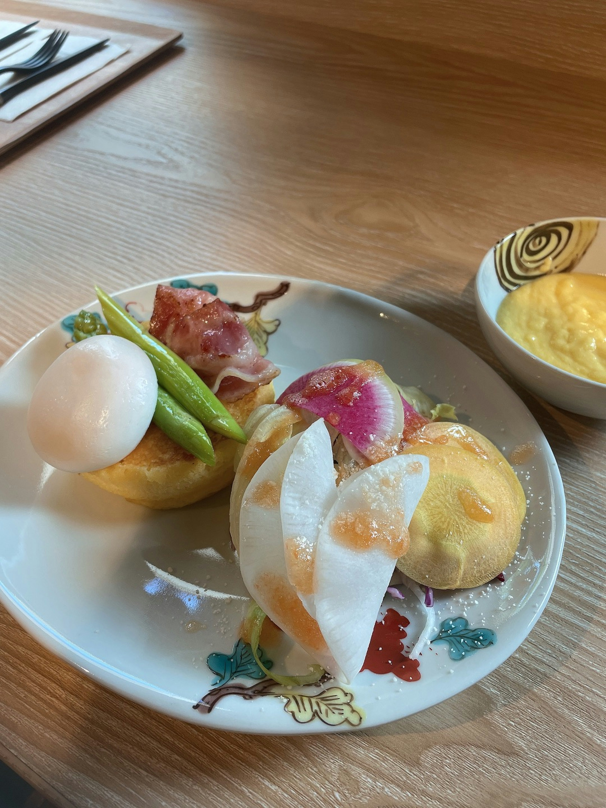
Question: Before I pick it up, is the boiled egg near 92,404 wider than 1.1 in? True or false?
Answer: true

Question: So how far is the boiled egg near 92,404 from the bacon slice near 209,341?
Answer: Looks like 2.2 in.

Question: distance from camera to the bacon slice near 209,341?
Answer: Roughly 10.7 in.

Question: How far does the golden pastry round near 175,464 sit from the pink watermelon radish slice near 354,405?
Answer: Approximately 2.7 in.

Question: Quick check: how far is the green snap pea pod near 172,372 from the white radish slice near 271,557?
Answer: Approximately 3.5 in.

